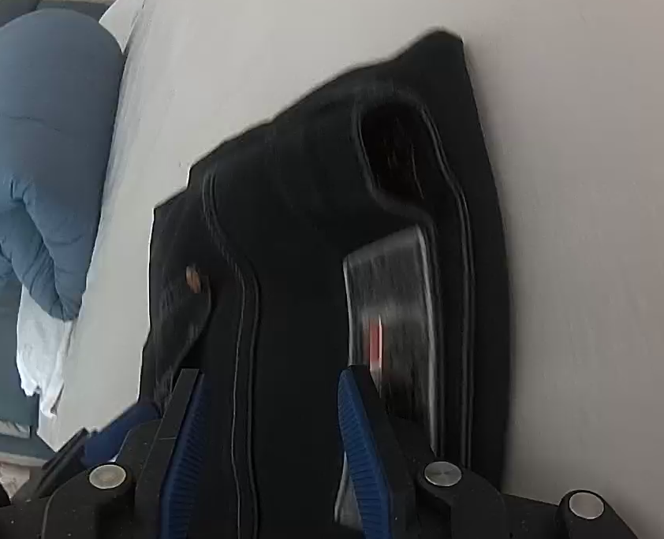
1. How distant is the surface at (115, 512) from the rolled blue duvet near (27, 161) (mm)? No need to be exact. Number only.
905
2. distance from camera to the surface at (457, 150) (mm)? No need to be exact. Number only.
130
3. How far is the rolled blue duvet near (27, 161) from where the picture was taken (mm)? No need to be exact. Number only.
762
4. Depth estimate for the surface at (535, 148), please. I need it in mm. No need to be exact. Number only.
123
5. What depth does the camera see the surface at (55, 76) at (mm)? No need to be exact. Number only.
885
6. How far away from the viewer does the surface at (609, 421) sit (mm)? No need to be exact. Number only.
93
